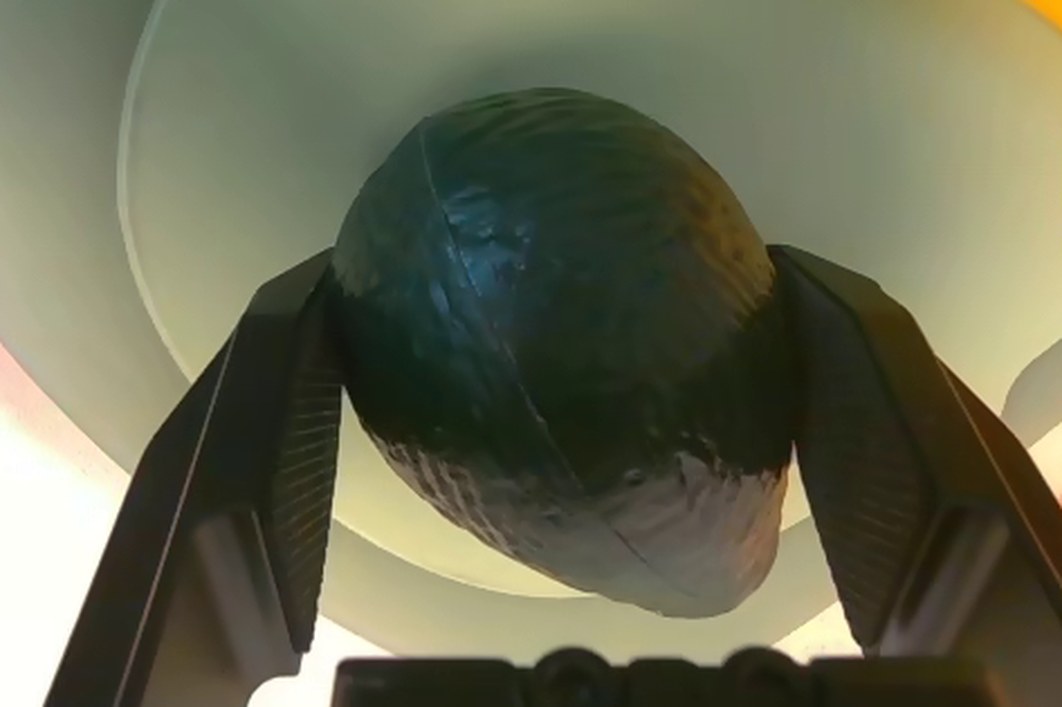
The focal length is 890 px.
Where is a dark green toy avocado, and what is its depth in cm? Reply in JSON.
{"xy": [560, 315], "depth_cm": 9.4}
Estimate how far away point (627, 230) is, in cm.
9.7
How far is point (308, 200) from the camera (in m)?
0.137
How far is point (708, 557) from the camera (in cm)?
10.4
